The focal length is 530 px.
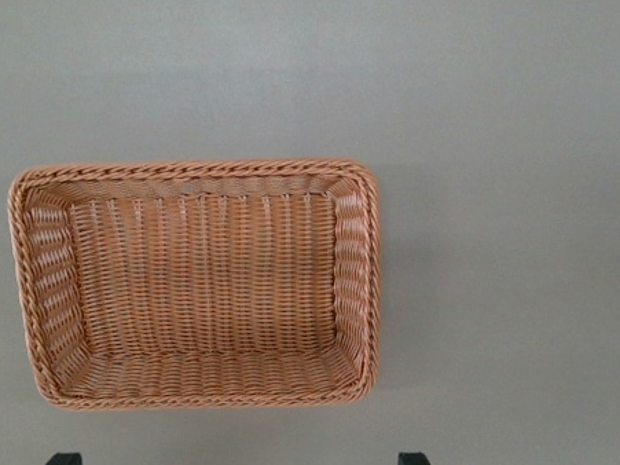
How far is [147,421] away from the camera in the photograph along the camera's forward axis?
58.3 cm

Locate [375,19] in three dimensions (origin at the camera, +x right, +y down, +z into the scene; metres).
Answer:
(0.063, -0.204, 0.529)

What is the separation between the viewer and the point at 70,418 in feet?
1.888

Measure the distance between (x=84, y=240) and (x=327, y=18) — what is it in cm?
33.0

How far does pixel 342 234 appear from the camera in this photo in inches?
21.50

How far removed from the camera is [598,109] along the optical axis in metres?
0.560

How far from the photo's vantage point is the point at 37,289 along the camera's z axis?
0.495 metres

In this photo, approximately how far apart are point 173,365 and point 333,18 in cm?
38.7

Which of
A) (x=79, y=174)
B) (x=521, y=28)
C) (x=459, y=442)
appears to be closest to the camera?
(x=79, y=174)

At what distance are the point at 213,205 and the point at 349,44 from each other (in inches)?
8.15

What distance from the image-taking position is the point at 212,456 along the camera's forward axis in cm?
59.6

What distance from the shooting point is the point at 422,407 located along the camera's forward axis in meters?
0.603

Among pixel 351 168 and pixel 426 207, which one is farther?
pixel 426 207

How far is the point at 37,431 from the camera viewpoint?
22.64 inches

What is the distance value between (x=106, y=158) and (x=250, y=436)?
344mm

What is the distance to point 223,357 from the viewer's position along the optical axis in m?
0.568

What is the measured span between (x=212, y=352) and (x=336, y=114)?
11.14 inches

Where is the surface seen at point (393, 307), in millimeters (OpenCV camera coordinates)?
(90, 82, 580)

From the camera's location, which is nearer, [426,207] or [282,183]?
[282,183]

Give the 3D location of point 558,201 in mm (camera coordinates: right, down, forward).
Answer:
(259, -31, 574)

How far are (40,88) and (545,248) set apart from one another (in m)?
0.543

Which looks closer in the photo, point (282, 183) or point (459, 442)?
point (282, 183)

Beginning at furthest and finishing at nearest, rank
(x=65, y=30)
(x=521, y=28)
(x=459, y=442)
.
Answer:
1. (x=459, y=442)
2. (x=521, y=28)
3. (x=65, y=30)
